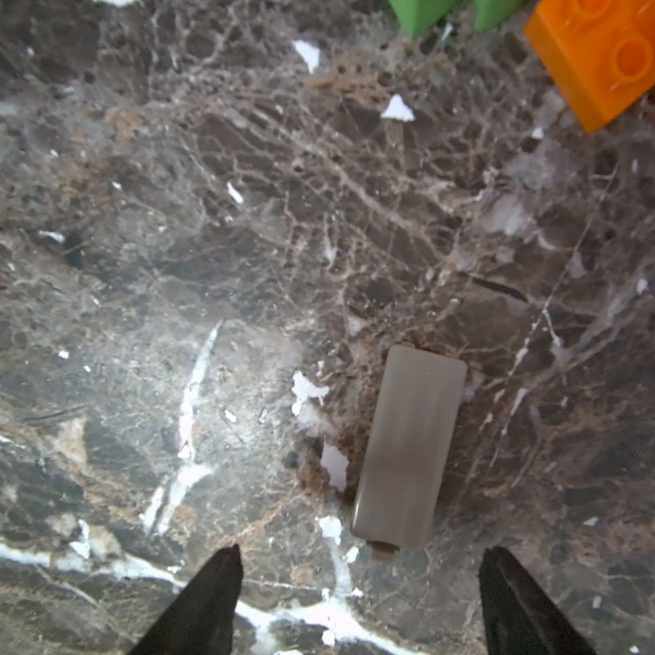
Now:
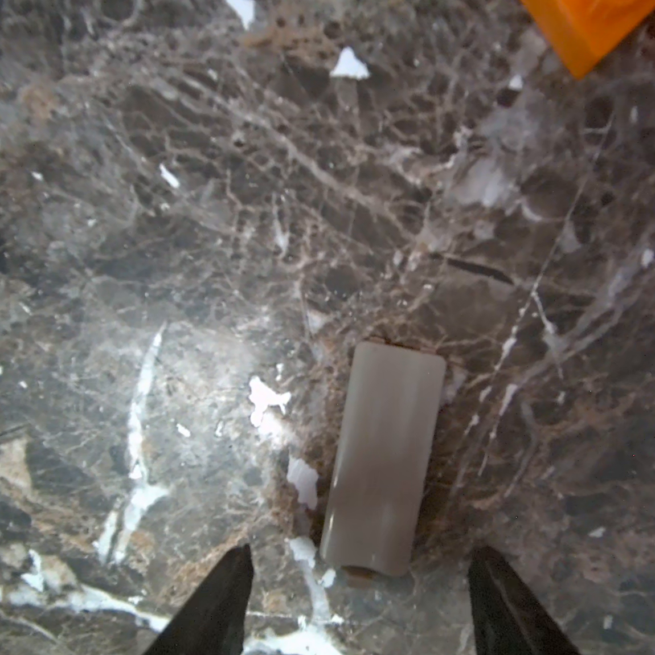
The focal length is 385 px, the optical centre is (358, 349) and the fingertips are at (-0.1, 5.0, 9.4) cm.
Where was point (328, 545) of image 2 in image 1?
[356, 523]
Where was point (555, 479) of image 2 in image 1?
[556, 473]
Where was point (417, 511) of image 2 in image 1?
[436, 496]
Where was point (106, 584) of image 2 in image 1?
[148, 554]
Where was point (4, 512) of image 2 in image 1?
[58, 484]
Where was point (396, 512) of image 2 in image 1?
[417, 496]
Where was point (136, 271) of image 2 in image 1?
[199, 274]
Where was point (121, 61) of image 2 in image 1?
[199, 92]
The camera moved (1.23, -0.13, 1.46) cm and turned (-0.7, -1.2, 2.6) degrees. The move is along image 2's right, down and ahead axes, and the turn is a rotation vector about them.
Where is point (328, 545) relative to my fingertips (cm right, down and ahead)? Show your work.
Match in image 1: (356, 523)
Lens distortion: small
Without the rotation = (356, 523) rotated by (0.7, 1.2, -2.6) degrees = (372, 517)
Parallax in x = 372 − 328 = 44 px
Pixels from centre = 372 − 358 = 14 px
Depth = (focal length × move right − pixels from centre × move ahead) / parallax = (385 × 1.23 − 14 × 1.46) / 44 = (473.55 − 20.44) / 44 = 453.11 / 44 = 10.3 cm
Right of the camera ≈ -0.8 cm
Down from the camera ≈ 4.9 cm
Offset = (right, down, depth) − fingertips = (-0.8, 4.9, 10.3) − (-0.1, 5.0, 9.4) = (-0.7, -0.1, 0.9) cm
Between the fingers? maybe
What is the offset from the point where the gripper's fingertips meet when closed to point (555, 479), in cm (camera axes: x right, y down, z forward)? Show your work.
Match in image 1: (556, 473)
Lens distortion: small
Without the rotation = (556, 473) rotated by (0.7, 1.2, -2.6) degrees = (571, 460)
Parallax in y = 460 − 479 = -19 px
Pixels from centre = 460 − 349 = 111 px
Depth = (focal length × move down − pixels from centre × move ahead) / parallax = (385 × (-0.13) − 111 × 1.46) / (-19) = (-50.05 − 162.06) / (-19) = -212.11 / (-19) = 11.2 cm
Right of the camera ≈ 5.8 cm
Down from the camera ≈ 3.5 cm
Offset = (right, down, depth) − fingertips = (5.8, 3.5, 11.2) − (-0.1, 5.0, 9.4) = (5.9, -1.5, 1.8) cm
Between the fingers? no
